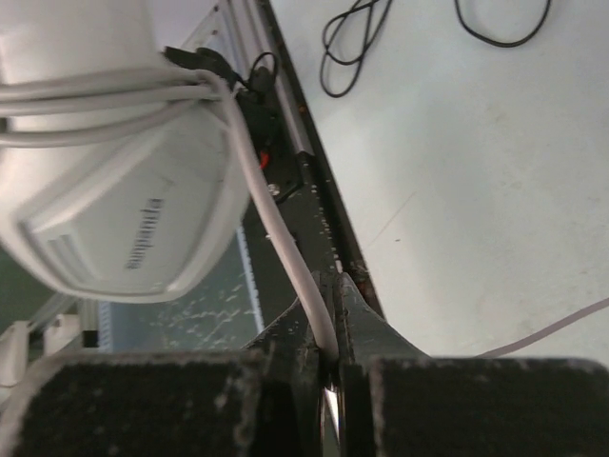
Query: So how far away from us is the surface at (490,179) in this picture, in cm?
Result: Around 33 centimetres.
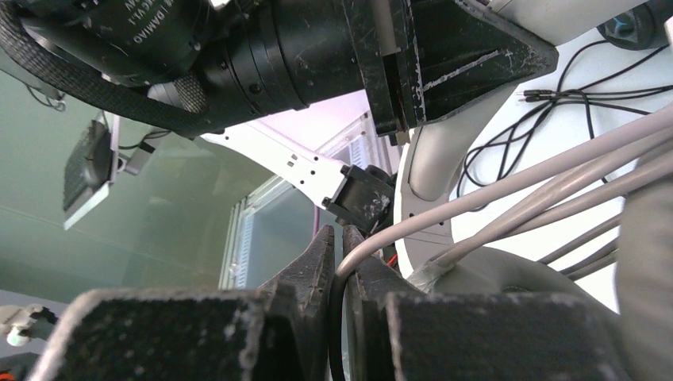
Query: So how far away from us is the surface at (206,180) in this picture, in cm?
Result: Around 130 centimetres.
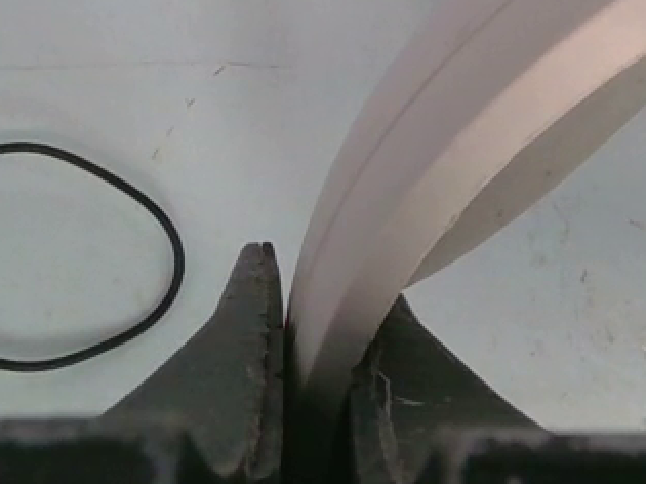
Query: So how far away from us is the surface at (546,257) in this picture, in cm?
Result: Around 37 centimetres.
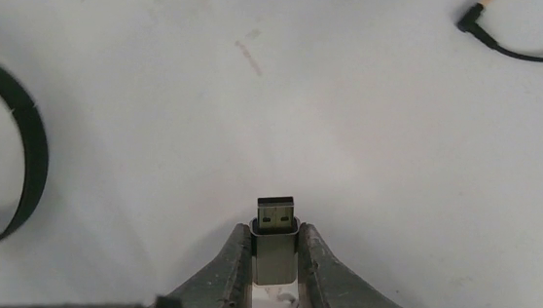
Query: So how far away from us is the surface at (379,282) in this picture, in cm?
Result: Around 26 centimetres.
